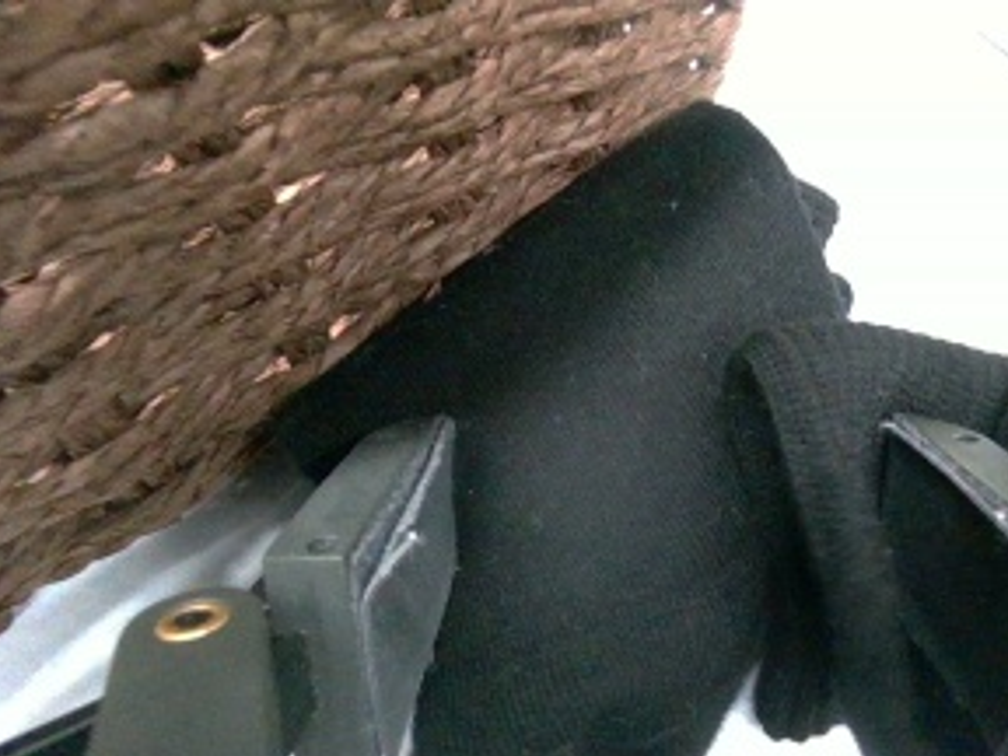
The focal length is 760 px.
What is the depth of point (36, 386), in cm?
7.8
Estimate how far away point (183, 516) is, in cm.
11.0
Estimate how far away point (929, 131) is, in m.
0.16
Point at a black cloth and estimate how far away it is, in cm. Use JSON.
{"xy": [565, 348], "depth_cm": 9.5}
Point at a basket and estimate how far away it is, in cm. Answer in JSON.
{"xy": [176, 183], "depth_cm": 7.2}
